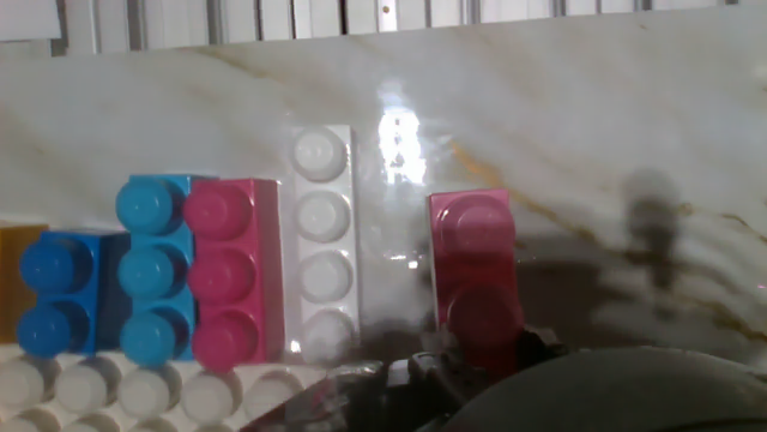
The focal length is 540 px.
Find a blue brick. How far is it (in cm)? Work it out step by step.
Position in the image: (73, 323)
Opposite edges: (73, 231), (73, 352)
Size in pixels = 352 - 231 = 121 px
Real size ≈ 5.9 cm
Depth = focal length × real size / size in pixels = 540 × 5.9 / 121 = 26.3 cm
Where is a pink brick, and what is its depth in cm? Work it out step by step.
Position in the image: (230, 208)
Opposite edges: (229, 180), (240, 362)
Size in pixels = √((240 - 229)² + (362 - 180)²) = 182 px
Real size ≈ 8.5 cm
Depth = focal length × real size / size in pixels = 540 × 8.5 / 182 = 25.2 cm
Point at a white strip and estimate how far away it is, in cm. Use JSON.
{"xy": [41, 25], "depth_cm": 30.2}
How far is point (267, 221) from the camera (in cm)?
28.2
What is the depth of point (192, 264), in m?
0.25
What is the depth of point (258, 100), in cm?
30.0
